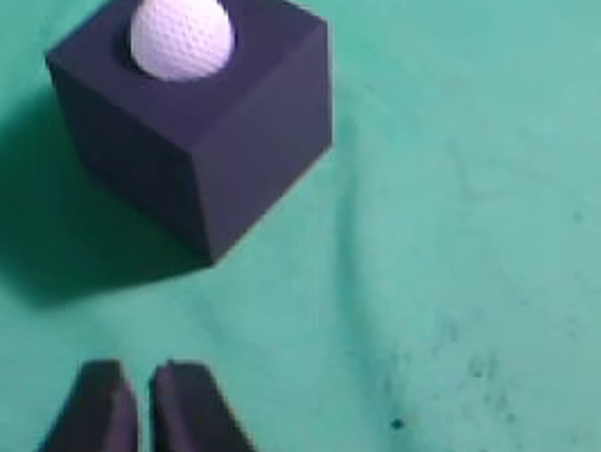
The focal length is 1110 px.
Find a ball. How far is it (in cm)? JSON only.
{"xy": [181, 30], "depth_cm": 41.2}
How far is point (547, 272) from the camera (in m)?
0.432
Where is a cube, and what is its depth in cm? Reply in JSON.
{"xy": [218, 127], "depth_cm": 40.0}
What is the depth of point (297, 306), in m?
0.440
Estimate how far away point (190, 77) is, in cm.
41.3
